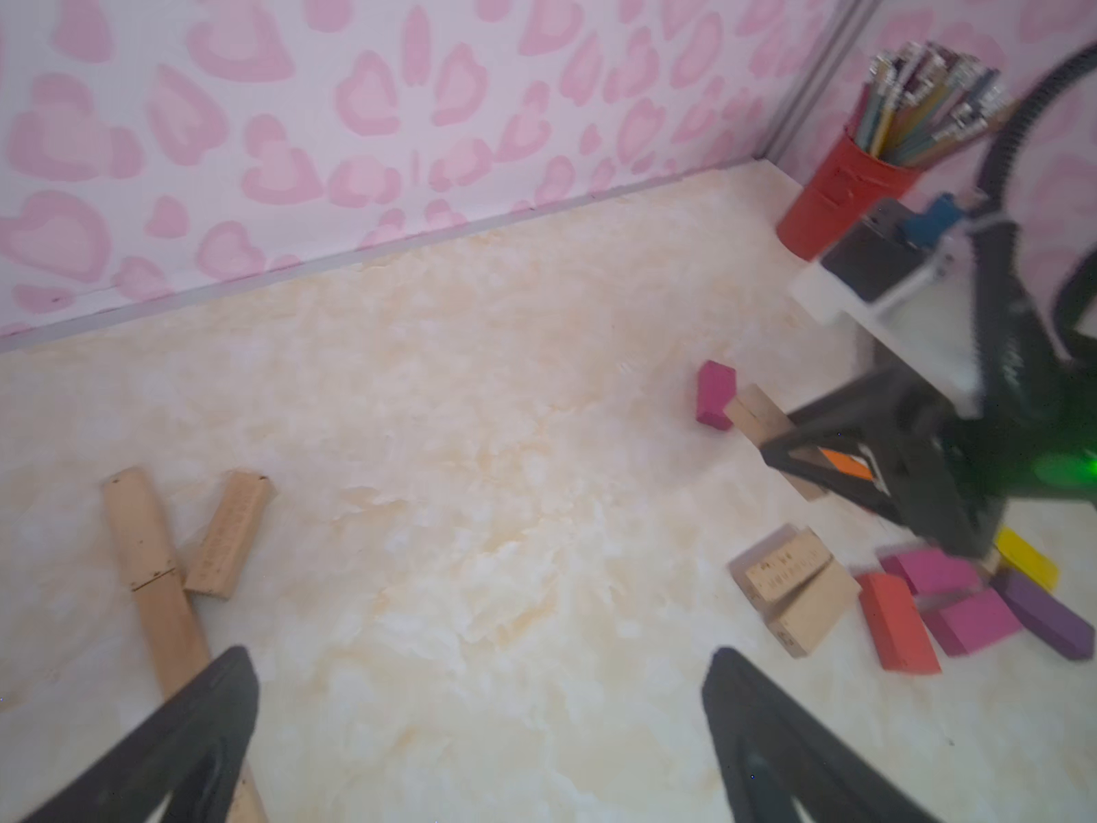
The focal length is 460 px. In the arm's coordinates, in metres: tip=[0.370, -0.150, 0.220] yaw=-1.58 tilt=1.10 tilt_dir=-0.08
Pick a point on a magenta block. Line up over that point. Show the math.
Magenta block: pixel (934, 573)
Going straight down, the gripper lands at: (433, 729)
Gap right in the picture ≈ 0.369 m
Gap up in the picture ≈ 0.092 m
Picture right, in the arm's axes = (cos(yaw), sin(yaw)) = (cos(-1.58), sin(-1.58)) = (-0.009, -1.000)
Picture up, in the arm's axes = (-sin(yaw), cos(yaw)) = (1.000, -0.009)
Move = gap right * picture right + gap up * picture up = 0.369 * (-0.009, -1.000) + 0.092 * (1.000, -0.009) = (0.089, -0.370) m
Goal = tip + move = (0.370, -0.150) + (0.089, -0.370) = (0.459, -0.520) m
Length of the move = sqrt(0.089^2 + (-0.370)^2) = 0.381 m
Already lined up (within 0.02 m)? 0.381 >= 0.02, so no
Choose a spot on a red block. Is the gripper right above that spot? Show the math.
Red block: pixel (902, 644)
Going straight down, the gripper lands at: (433, 729)
Gap right in the picture ≈ 0.315 m
Gap up in the picture ≈ 0.046 m
Picture right, in the arm's axes = (cos(yaw), sin(yaw)) = (cos(-1.58), sin(-1.58)) = (-0.009, -1.000)
Picture up, in the arm's axes = (-sin(yaw), cos(yaw)) = (1.000, -0.009)
Move = gap right * picture right + gap up * picture up = 0.315 * (-0.009, -1.000) + 0.046 * (1.000, -0.009) = (0.043, -0.315) m
Goal = tip + move = (0.370, -0.150) + (0.043, -0.315) = (0.413, -0.465) m
Length of the move = sqrt(0.043^2 + (-0.315)^2) = 0.318 m
Lined up (within 0.02 m)? 0.318 >= 0.02, so no
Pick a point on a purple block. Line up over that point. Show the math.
Purple block: pixel (975, 621)
Going straight down, the gripper lands at: (433, 729)
Gap right in the picture ≈ 0.380 m
Gap up in the picture ≈ 0.061 m
Picture right, in the arm's axes = (cos(yaw), sin(yaw)) = (cos(-1.58), sin(-1.58)) = (-0.009, -1.000)
Picture up, in the arm's axes = (-sin(yaw), cos(yaw)) = (1.000, -0.009)
Move = gap right * picture right + gap up * picture up = 0.380 * (-0.009, -1.000) + 0.061 * (1.000, -0.009) = (0.058, -0.381) m
Goal = tip + move = (0.370, -0.150) + (0.058, -0.381) = (0.428, -0.531) m
Length of the move = sqrt(0.058^2 + (-0.381)^2) = 0.385 m
Already lined up (within 0.02 m)? 0.385 >= 0.02, so no
